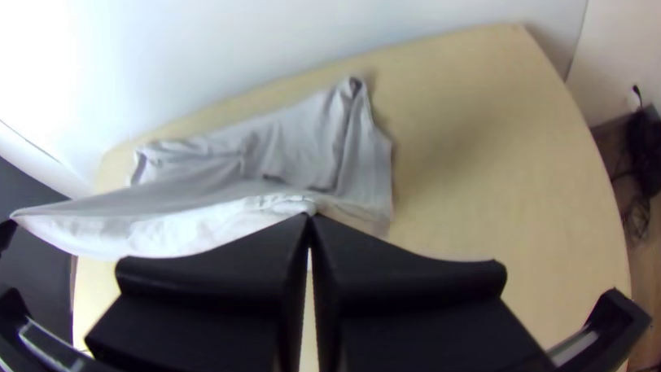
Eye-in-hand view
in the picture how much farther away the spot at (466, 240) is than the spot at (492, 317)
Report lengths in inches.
approx. 10.0 inches
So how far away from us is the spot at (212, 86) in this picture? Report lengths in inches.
approx. 21.1 inches
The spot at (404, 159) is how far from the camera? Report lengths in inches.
approx. 14.1 inches
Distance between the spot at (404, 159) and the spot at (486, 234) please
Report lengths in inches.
approx. 5.7 inches
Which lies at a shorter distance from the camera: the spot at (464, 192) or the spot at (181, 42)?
the spot at (464, 192)
